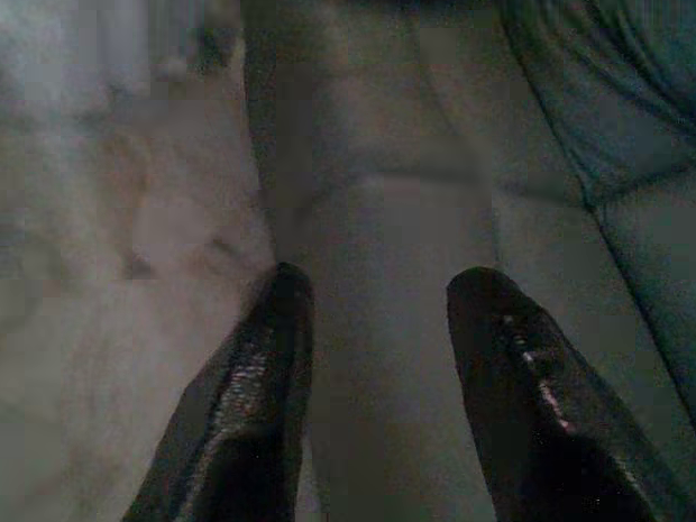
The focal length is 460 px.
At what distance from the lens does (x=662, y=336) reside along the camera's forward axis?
63.2cm

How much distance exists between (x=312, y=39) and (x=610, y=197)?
51.5cm

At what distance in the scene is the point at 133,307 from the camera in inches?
27.57

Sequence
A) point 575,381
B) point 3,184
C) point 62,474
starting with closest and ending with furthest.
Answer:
1. point 575,381
2. point 62,474
3. point 3,184

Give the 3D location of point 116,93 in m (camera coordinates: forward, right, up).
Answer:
(0.829, -0.428, 0.309)

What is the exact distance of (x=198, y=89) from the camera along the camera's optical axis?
0.914 metres

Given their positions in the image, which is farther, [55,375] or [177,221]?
[177,221]

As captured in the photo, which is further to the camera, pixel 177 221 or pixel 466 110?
pixel 177 221

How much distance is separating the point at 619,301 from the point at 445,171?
0.300 meters

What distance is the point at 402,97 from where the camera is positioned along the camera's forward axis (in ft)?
1.723

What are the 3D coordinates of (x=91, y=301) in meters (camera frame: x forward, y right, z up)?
(0.677, -0.385, -0.061)

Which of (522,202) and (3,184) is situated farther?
(3,184)

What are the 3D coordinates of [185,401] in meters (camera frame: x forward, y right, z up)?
(0.063, -0.022, -0.019)

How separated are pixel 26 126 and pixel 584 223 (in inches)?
36.15

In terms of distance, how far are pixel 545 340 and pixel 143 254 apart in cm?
77.5

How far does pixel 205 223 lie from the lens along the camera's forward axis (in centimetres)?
81.5

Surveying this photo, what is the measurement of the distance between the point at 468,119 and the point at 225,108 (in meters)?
0.546

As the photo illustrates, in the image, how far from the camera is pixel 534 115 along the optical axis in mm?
674

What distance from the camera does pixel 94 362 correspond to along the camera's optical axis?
2.106 ft

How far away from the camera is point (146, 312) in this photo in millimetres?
705

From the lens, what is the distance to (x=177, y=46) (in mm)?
835

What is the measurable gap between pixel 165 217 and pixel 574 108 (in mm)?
717

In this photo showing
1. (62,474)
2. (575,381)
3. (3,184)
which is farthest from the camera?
(3,184)
